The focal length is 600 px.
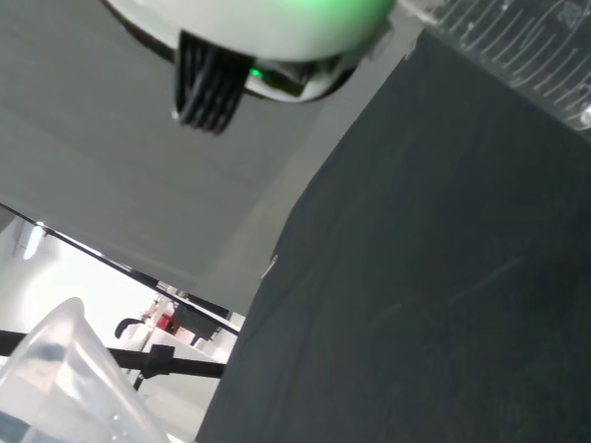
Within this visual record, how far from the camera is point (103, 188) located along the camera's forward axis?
2.067 m

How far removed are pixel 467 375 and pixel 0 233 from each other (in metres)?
5.750

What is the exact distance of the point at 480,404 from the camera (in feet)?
0.694

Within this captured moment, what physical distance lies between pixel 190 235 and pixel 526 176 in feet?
6.385

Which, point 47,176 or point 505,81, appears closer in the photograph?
point 505,81

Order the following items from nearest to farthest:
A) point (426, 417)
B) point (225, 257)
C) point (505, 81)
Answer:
1. point (505, 81)
2. point (426, 417)
3. point (225, 257)

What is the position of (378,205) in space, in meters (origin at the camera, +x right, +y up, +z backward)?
(0.066, 0.013, -0.480)

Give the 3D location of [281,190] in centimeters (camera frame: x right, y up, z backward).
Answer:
(-4.4, 9.8, -191.7)

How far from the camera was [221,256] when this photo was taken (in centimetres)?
220.1

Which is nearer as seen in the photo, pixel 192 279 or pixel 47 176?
pixel 47 176

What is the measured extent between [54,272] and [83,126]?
3815 millimetres

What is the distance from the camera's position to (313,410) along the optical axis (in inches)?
14.19

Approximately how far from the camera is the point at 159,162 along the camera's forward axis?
1.924 meters

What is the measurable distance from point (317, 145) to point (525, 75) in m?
1.633

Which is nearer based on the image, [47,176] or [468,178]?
[468,178]

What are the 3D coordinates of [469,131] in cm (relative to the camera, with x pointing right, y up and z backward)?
(10.9, 5.6, -38.0)

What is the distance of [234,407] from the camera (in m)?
0.554

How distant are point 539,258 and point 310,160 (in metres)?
1.588

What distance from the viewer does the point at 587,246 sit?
206mm

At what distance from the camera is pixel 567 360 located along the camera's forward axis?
0.183 metres

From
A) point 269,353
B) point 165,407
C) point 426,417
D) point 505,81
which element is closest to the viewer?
point 505,81

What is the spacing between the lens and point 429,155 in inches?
16.90

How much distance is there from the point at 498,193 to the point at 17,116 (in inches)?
74.84
